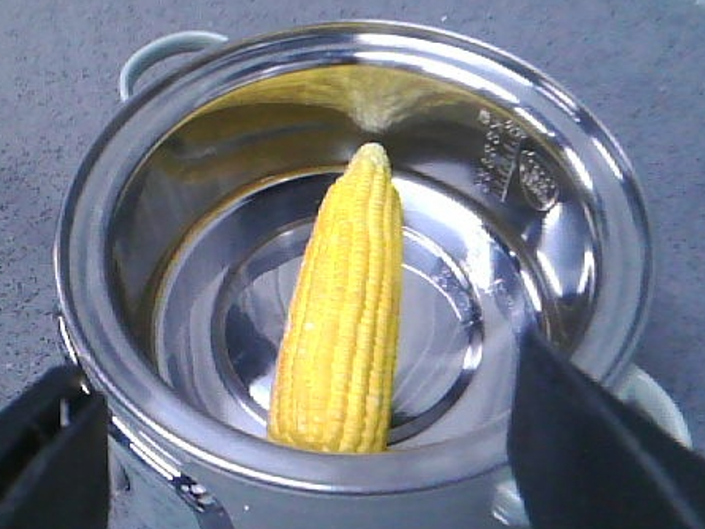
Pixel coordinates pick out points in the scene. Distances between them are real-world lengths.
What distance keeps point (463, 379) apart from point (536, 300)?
0.168 ft

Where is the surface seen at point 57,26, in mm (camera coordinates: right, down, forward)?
(-236, -191, 599)

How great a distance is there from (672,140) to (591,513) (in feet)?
1.614

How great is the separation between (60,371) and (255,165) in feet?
1.026

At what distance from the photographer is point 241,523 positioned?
0.935 ft

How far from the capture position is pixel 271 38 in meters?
0.378

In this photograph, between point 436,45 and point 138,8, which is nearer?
point 436,45

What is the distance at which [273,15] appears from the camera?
61.3 cm

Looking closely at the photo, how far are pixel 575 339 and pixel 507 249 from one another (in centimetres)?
10.5

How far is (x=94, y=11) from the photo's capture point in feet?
2.003

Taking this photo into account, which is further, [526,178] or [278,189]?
[278,189]

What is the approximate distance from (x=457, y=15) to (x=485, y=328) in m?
0.314

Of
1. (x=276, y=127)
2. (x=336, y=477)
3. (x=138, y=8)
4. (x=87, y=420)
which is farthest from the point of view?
(x=138, y=8)

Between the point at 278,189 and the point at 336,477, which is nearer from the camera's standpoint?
the point at 336,477

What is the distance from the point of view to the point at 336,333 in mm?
336

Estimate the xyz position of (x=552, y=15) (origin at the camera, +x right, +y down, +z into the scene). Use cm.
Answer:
(15.5, -19.4, 61.1)

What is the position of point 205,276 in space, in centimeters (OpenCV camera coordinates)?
(-7.7, 0.6, 40.7)

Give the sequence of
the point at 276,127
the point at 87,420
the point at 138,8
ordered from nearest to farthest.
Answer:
the point at 87,420
the point at 276,127
the point at 138,8

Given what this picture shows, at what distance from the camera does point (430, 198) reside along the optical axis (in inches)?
16.52

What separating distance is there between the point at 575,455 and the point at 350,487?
0.167m

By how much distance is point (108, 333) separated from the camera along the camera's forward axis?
0.944 feet

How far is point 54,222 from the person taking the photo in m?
0.484

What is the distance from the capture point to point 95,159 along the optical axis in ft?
1.090
